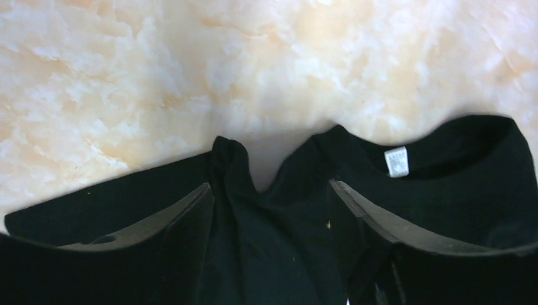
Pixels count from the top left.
Q: From the camera's view, which way, right or left, would the gripper need to slide to meet the white neck label at (394,155)?
A: right
Q: If the picture stays fixed, which way must the frame move to put the white neck label at (394,155) in the centre, left or right?
A: right
